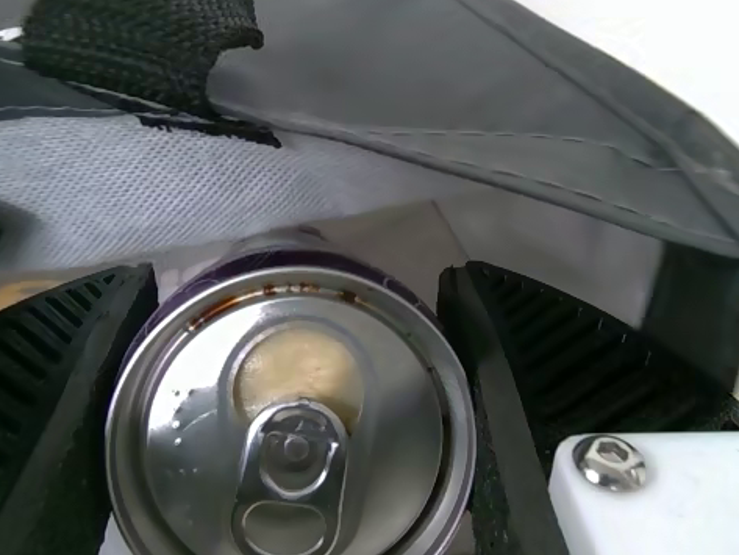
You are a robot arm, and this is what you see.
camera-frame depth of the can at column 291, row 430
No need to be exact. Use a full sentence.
The camera is separated from the can at column 291, row 430 by 0.09 metres.
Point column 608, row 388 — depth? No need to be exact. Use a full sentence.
The depth at point column 608, row 388 is 0.08 metres.
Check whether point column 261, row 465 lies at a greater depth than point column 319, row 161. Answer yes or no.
no
